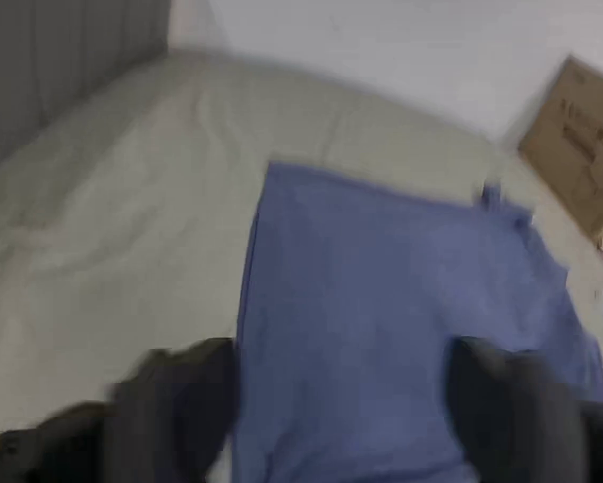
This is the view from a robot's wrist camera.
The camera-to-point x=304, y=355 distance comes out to 32 centimetres.
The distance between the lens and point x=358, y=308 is 37 centimetres.
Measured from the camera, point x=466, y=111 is 102 centimetres away.
